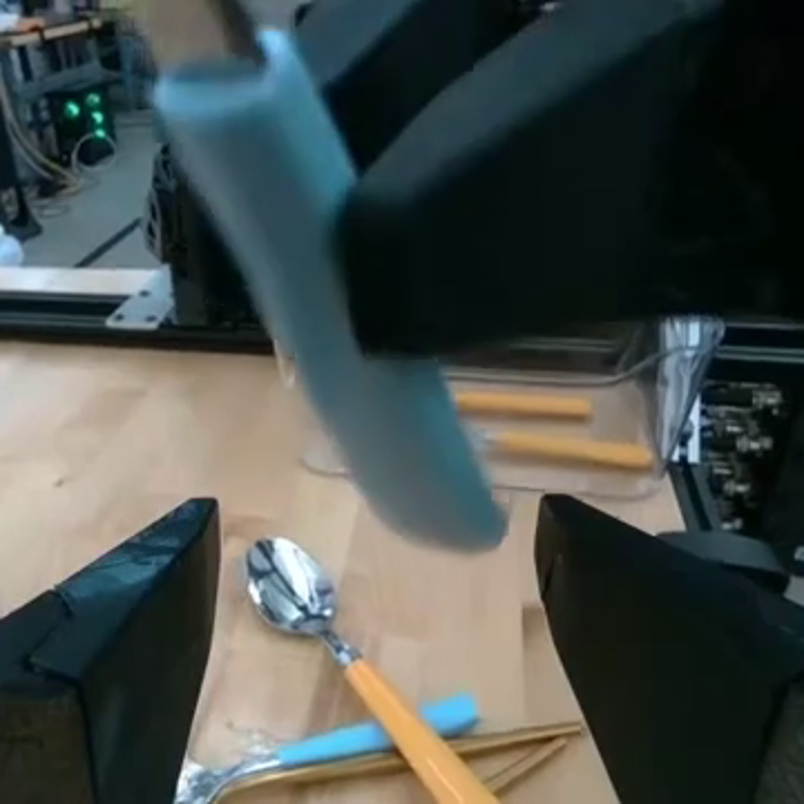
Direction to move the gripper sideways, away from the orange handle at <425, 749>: left.
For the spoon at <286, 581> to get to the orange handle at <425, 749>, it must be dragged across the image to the right.
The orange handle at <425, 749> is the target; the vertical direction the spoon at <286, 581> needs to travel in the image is down.
